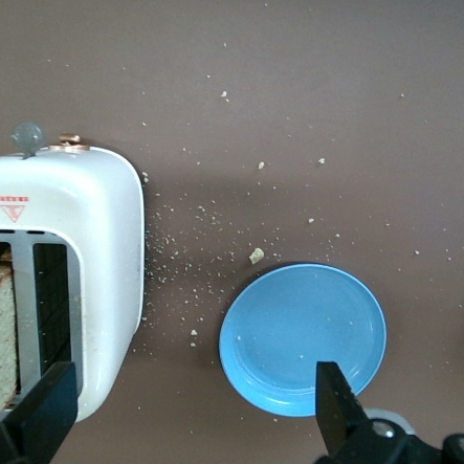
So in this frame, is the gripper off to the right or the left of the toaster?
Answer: right
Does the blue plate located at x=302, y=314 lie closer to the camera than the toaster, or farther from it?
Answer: farther
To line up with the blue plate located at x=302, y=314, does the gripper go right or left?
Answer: right
